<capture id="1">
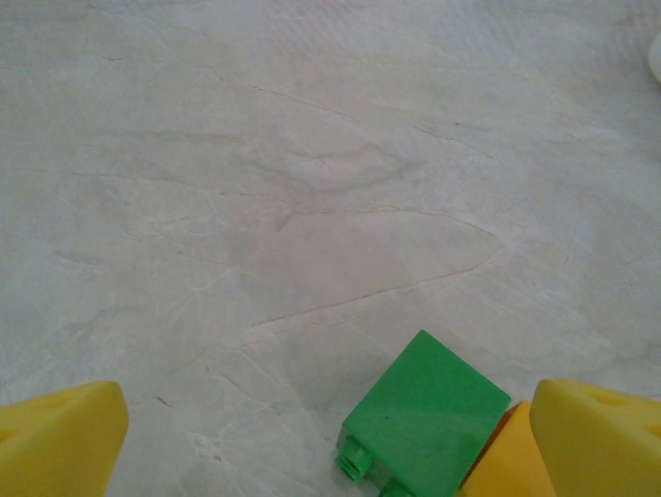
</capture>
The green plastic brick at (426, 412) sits 110 mm from the camera.
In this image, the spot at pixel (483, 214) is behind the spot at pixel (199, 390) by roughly 55 mm.
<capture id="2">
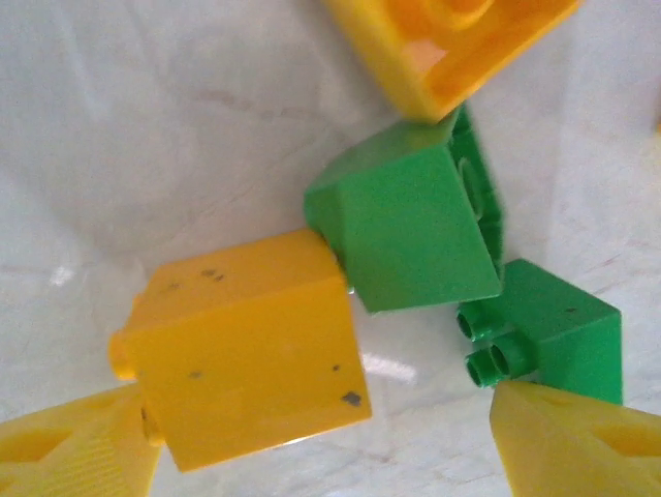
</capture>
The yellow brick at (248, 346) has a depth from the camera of 70 mm.
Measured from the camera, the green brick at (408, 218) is 71 mm away.
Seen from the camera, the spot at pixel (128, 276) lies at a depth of 93 mm.
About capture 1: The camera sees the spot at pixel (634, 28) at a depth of 322 mm.
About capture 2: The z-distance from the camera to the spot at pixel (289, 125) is 88 mm.
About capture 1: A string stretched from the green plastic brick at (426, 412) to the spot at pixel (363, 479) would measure 37 mm.
